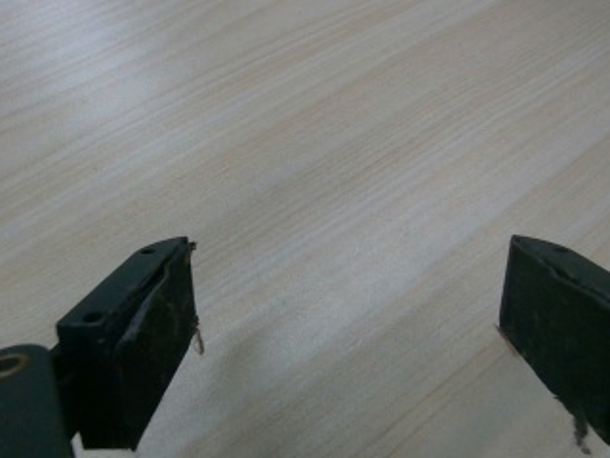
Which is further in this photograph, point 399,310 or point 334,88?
point 334,88

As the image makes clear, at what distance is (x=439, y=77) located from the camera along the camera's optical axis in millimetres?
170

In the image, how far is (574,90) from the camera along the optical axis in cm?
16.4

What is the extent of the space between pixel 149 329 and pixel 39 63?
6.60 inches

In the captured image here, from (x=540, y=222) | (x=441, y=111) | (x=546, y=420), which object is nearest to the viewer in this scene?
(x=546, y=420)

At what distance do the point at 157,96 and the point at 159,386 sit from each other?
0.130m

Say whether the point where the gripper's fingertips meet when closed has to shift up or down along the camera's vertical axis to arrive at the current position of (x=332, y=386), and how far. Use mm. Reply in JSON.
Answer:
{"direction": "down", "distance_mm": 37}

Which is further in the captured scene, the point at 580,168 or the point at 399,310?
the point at 580,168

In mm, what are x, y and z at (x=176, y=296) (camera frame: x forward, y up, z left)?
(88, -14, 27)

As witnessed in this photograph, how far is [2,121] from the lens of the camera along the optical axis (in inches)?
6.66

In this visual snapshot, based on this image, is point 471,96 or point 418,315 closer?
point 418,315

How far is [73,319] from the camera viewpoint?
65mm

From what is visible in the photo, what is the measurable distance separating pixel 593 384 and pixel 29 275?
0.156 metres

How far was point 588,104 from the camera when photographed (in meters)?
0.161

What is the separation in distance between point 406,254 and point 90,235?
0.352 feet

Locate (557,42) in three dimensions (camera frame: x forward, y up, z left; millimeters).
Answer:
(177, 81, -111)

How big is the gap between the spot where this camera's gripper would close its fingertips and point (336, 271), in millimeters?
21

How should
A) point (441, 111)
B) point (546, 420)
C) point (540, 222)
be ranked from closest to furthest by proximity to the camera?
point (546, 420) < point (540, 222) < point (441, 111)

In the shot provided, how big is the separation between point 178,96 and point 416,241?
4.41 inches

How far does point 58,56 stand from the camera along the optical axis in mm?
186

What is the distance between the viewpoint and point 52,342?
0.127m

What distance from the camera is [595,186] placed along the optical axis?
0.471ft

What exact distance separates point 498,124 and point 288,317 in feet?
0.357

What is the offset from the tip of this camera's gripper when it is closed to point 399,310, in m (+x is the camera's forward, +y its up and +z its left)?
(0.014, -0.017, -0.016)

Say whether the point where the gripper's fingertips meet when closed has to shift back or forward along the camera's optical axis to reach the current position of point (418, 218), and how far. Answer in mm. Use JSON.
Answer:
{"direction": "forward", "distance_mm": 28}

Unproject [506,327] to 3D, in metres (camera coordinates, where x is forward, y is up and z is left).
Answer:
(0.115, -0.028, -0.057)

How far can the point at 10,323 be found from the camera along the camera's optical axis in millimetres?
130
